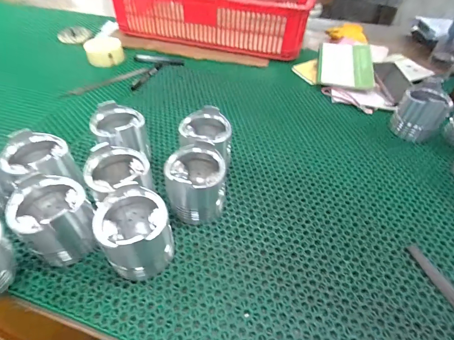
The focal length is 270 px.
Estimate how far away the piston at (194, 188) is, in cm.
41.8
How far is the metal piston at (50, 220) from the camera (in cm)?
36.2
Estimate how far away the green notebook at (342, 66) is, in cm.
74.6
